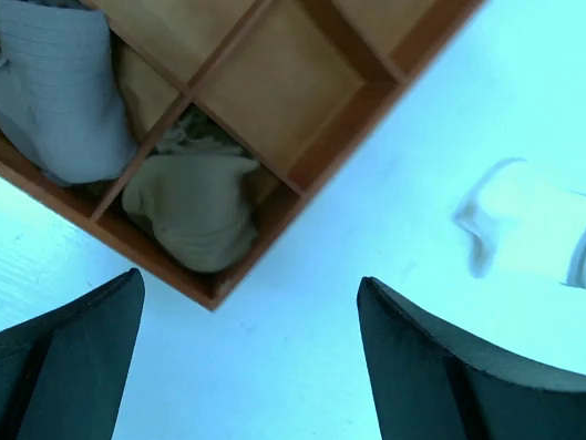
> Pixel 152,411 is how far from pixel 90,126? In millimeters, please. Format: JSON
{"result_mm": 227}
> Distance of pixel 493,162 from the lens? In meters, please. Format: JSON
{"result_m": 0.338}
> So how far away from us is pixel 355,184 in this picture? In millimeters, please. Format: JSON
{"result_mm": 309}
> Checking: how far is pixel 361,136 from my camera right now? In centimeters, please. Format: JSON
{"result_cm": 24.6}
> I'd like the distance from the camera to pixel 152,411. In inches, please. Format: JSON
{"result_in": 12.7}
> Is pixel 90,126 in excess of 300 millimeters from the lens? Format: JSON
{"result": false}
